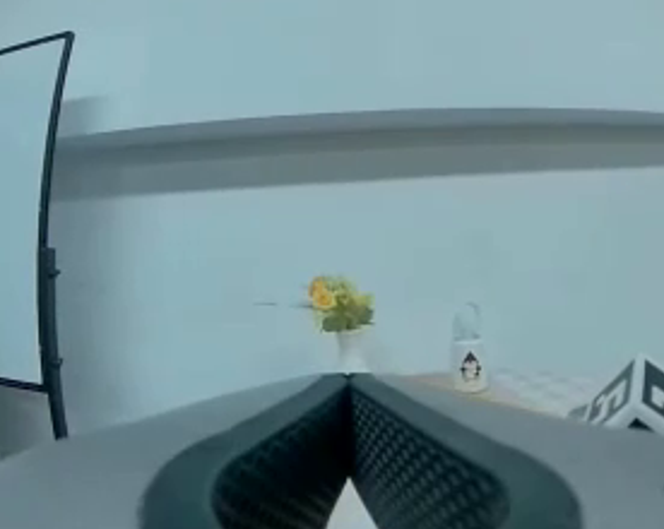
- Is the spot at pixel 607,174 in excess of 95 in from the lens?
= No
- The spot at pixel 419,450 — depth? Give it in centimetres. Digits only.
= 8.4
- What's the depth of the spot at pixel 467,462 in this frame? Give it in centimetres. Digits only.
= 6.9
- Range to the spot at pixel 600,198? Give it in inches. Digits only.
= 40.3
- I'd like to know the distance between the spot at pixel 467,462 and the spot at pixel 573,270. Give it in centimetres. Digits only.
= 120.7
